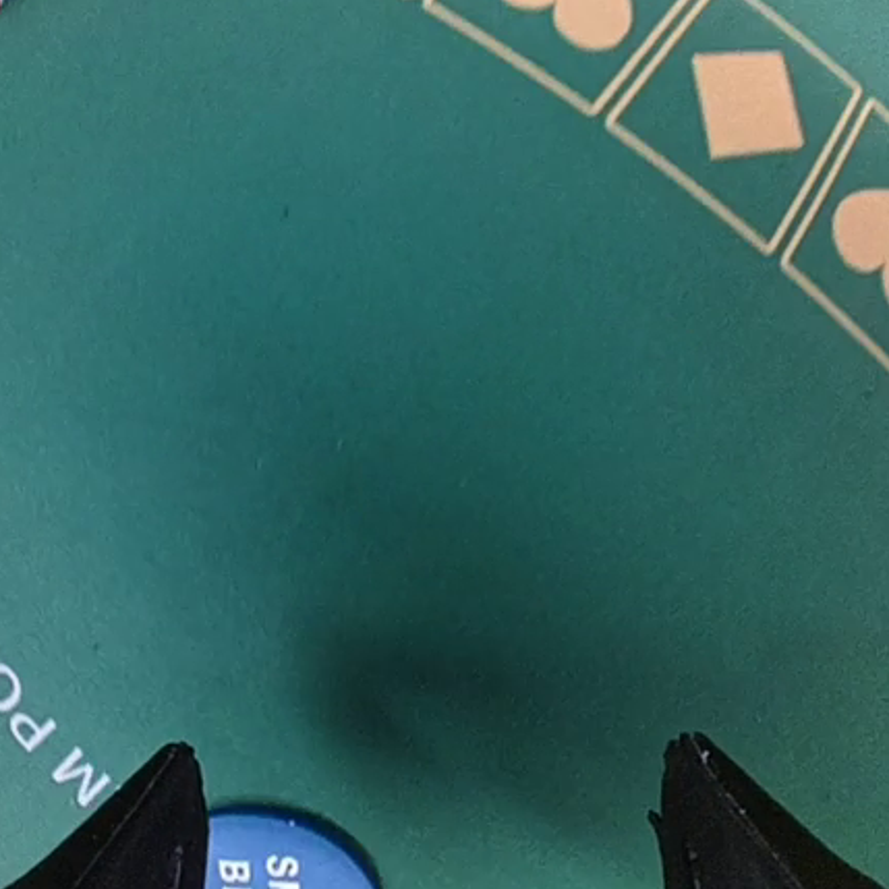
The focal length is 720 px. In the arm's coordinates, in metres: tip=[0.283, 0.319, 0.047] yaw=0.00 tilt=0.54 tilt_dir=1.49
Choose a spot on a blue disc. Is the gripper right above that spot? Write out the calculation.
Blue disc: at (291, 879)
Spot straight below the gripper: (427, 720)
Error right in the picture ≈ -0.027 m
Error up in the picture ≈ -0.035 m
Picture right, in the arm's axes = (cos(yaw), sin(yaw)) = (cos(0.00), sin(0.00)) = (1.000, 0.000)
Picture up, in the arm's axes = (-sin(yaw), cos(yaw)) = (0.000, 1.000)
Move = error right × picture right + error up × picture up = -0.027 × (1.000, 0.000) + (-0.035) × (0.000, 1.000) = (-0.027, -0.035) m
Goal = tip + move = (0.283, 0.319) + (-0.027, -0.035) = (0.256, 0.284) m
Length of the move = √((-0.027)² + (-0.035)²) = 0.044 m
Lined up (within 0.02 m)? 0.044 ≥ 0.02, so no
